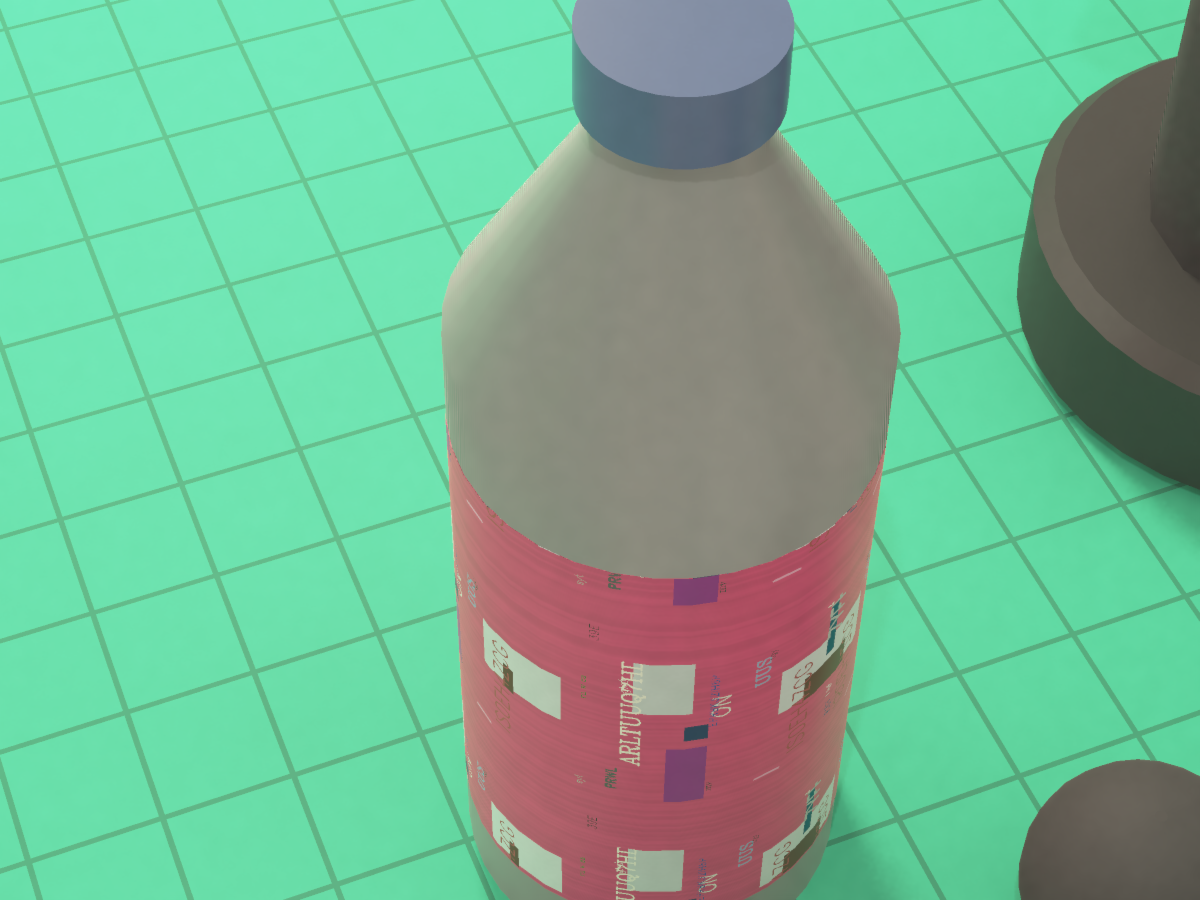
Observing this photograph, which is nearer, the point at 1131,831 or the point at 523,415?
the point at 523,415

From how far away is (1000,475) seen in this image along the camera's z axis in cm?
54.5

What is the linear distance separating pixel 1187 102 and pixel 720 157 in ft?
0.660

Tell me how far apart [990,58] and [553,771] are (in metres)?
0.270

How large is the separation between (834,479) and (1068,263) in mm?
176

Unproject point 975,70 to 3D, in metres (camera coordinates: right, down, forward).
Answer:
(0.092, -0.093, 0.628)

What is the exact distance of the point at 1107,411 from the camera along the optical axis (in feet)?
1.775

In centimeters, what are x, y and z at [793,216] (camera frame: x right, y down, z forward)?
(2.7, -3.3, 36.3)

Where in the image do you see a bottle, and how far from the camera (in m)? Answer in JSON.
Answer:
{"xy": [664, 475], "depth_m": 0.367}

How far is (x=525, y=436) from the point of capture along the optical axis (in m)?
0.372

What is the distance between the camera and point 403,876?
0.481 m

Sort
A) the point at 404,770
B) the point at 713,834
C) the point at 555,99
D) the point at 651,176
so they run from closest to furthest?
1. the point at 651,176
2. the point at 713,834
3. the point at 404,770
4. the point at 555,99

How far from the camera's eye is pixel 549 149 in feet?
1.998

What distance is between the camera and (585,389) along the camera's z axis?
0.365 meters

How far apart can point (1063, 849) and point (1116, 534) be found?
0.352 feet

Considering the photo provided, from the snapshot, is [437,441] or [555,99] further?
[555,99]

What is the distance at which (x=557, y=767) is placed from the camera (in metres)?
0.430

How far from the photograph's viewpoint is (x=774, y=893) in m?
0.468
